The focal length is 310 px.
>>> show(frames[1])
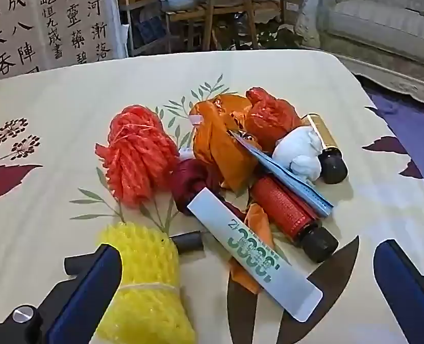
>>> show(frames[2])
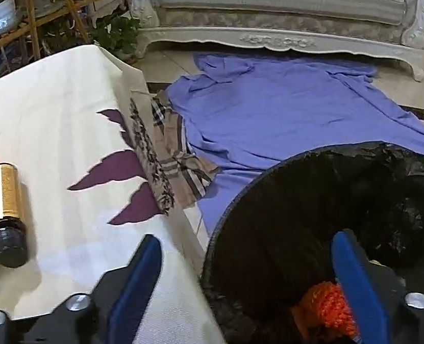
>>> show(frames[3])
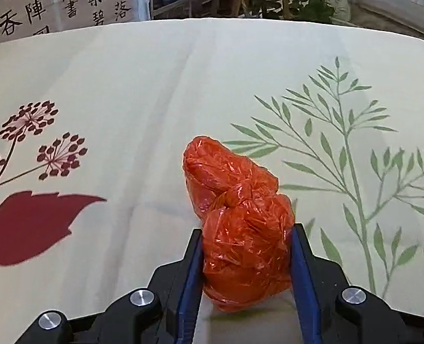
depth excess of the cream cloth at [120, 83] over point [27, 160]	58 mm
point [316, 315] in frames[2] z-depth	284 mm
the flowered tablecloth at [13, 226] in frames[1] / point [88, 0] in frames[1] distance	1081 mm
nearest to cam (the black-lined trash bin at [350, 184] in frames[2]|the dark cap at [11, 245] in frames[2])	the dark cap
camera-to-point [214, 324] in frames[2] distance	127 mm
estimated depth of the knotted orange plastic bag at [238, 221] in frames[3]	109 mm
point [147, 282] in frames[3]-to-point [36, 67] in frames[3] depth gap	152 mm
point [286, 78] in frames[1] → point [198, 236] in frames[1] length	266 mm
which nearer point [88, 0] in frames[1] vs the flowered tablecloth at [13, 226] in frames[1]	the flowered tablecloth at [13, 226] in frames[1]
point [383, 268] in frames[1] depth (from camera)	96 mm
